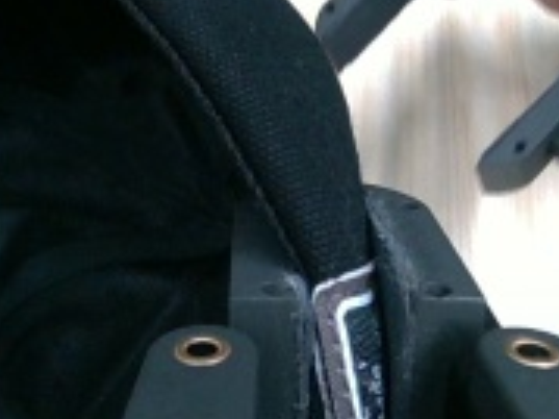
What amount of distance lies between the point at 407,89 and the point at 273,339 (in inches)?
10.14

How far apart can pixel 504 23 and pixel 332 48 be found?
0.544ft

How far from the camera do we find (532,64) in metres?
0.34

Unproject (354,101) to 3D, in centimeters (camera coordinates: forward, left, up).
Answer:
(31.2, -3.4, 5.0)

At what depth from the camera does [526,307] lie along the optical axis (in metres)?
0.26

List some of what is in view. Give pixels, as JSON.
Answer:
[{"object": "stitched edge band", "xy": [338, 389]}, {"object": "cap", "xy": [26, 236]}]

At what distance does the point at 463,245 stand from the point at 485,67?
0.10 metres

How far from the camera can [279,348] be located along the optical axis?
3.09 inches

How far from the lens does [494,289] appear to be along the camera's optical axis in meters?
0.27

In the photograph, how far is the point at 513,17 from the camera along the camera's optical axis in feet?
1.15

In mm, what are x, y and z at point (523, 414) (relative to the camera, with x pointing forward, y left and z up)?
(63, -22, -19)

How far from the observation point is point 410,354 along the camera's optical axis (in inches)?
3.16

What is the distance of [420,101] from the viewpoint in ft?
1.03

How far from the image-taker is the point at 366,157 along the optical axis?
0.975 ft
